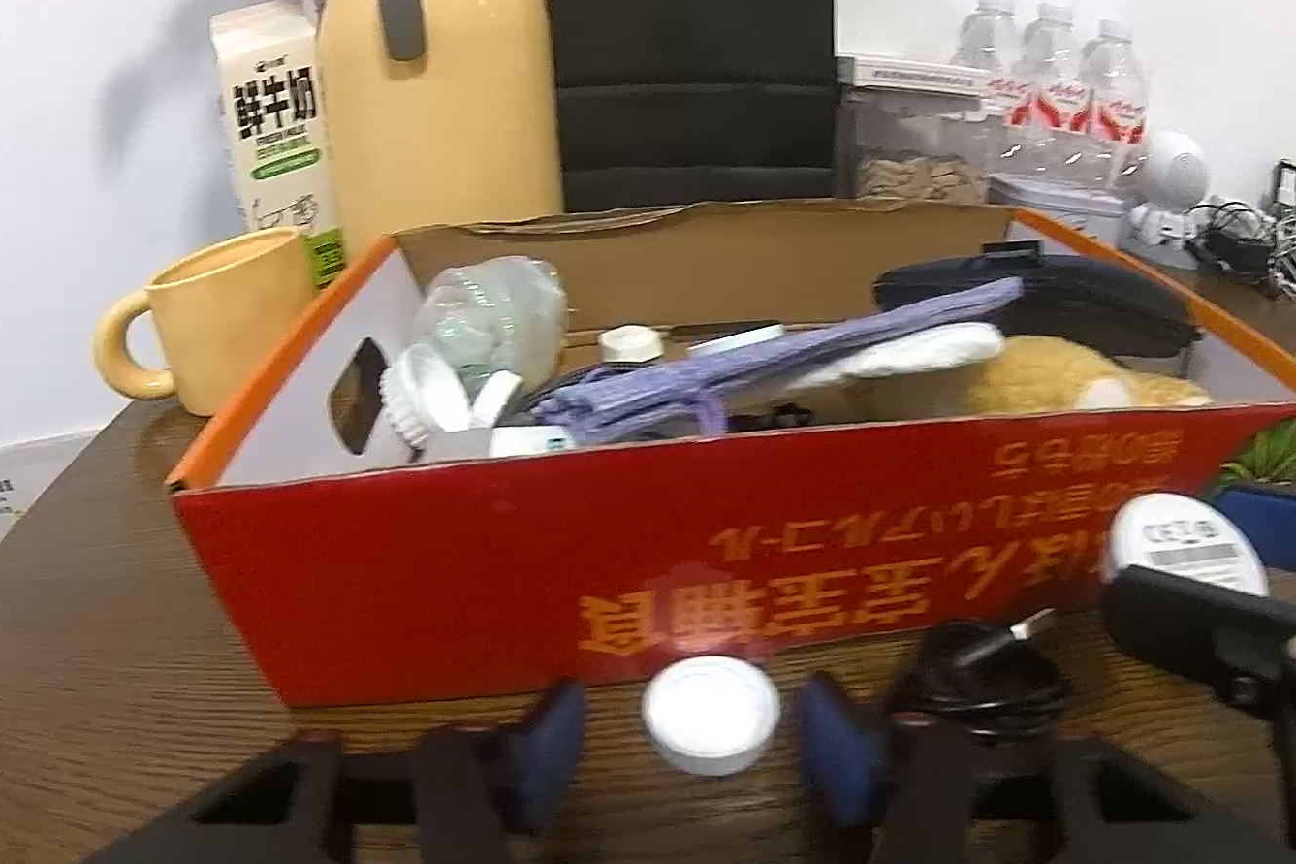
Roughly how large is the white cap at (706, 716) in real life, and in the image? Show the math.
True span: about 3.1 cm
Opposite edges: (641, 716), (781, 716)
Span in the image = 781 - 641 = 140 px
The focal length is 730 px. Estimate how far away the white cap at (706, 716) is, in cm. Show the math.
Distance from the camera = focal length * true span / span in the image = 730 * 3.1 / 140 = 16.2 cm
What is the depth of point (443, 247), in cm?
31.1
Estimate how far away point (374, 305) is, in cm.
26.2
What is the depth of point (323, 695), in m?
0.165
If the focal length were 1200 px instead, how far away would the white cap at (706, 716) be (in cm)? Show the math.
Distance from the camera = focal length * true span / span in the image = 1200 * 3.1 / 140 = 26.6 cm
